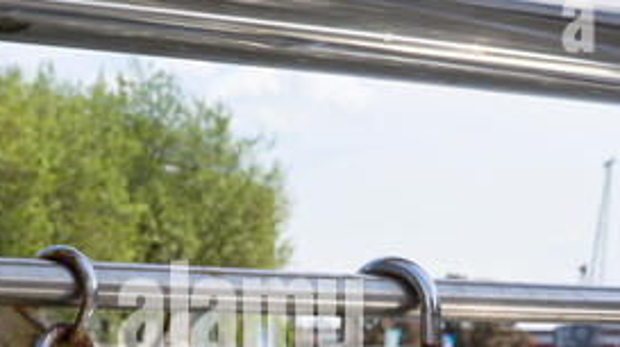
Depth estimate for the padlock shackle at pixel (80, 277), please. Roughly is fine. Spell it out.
sixty-eight centimetres

